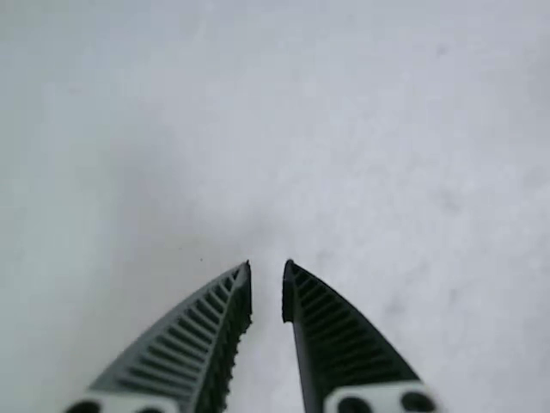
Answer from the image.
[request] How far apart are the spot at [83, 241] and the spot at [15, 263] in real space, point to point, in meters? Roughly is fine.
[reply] 0.04 m
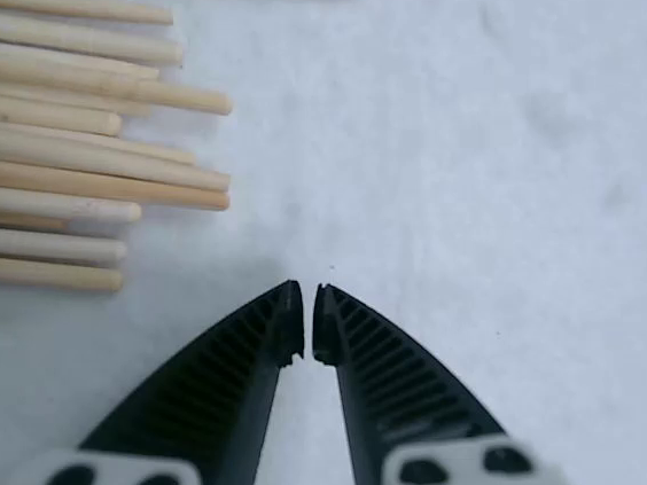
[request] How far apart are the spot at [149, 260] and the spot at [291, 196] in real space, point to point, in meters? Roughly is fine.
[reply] 0.05 m
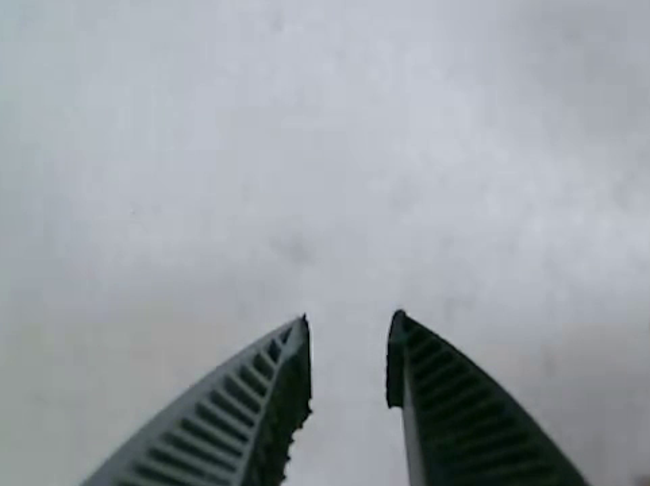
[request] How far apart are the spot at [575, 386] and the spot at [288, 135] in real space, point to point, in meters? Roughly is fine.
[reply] 0.12 m
